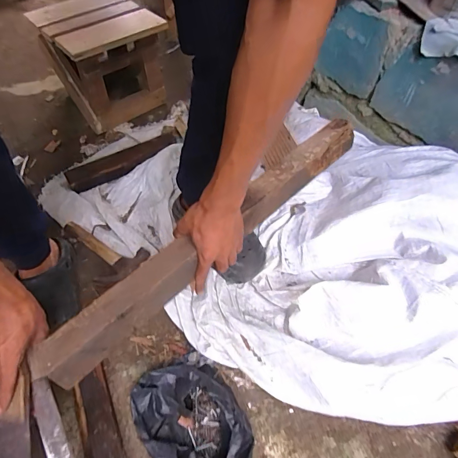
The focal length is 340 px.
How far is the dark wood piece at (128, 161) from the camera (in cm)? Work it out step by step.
Edge pixels: (67, 182), (179, 139)
Actual size ~ 33.3 cm
Size in pixels = sqrt((179 - 67)**2 + (182 - 139)**2) = 120 px
Depth = focal length * actual size / size in pixels = 340 * 33.3 / 120 = 94.3 cm
